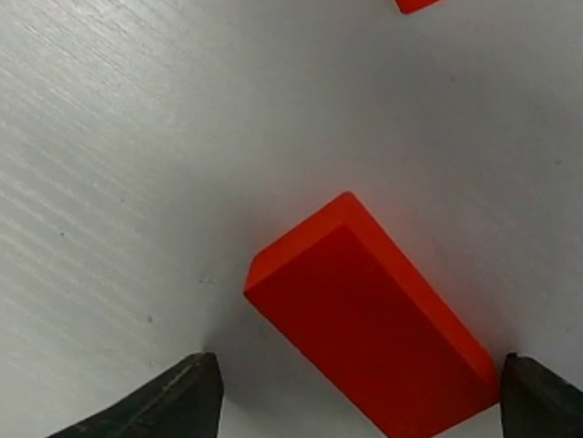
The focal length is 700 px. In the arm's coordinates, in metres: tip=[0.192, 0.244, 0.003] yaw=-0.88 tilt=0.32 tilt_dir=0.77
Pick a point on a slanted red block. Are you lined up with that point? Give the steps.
Slanted red block: at (372, 319)
Spot straight below the gripper: (356, 371)
Error right in the picture ≈ 0.004 m
Error up in the picture ≈ 0.022 m
Picture right, in the arm's axes = (cos(yaw), sin(yaw)) = (cos(-0.88), sin(-0.88)) = (0.637, -0.771)
Picture up, in the arm's axes = (-sin(yaw), cos(yaw)) = (0.771, 0.637)
Move = error right * picture right + error up * picture up = 0.004 * (0.637, -0.771) + 0.022 * (0.771, 0.637) = (0.020, 0.011) m
New position = tip + move = (0.192, 0.244) + (0.020, 0.011) = (0.212, 0.255) m
Length of the move = sqrt(0.020^2 + 0.011^2) = 0.023 m
Lined up (within 0.02 m)? 0.023 >= 0.02, so no
